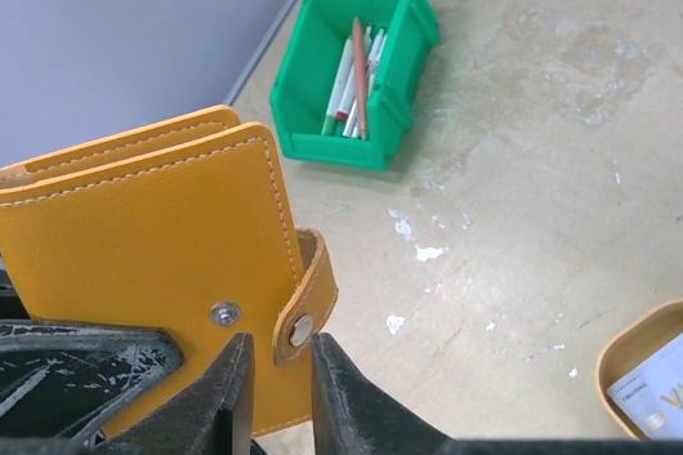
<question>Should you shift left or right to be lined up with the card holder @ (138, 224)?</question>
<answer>left</answer>
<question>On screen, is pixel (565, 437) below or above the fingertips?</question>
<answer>below</answer>
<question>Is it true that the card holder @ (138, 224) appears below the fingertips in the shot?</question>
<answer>no</answer>
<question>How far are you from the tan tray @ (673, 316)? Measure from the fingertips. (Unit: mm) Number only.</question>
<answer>348</answer>
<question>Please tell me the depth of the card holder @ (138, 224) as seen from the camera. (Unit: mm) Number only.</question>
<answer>141</answer>
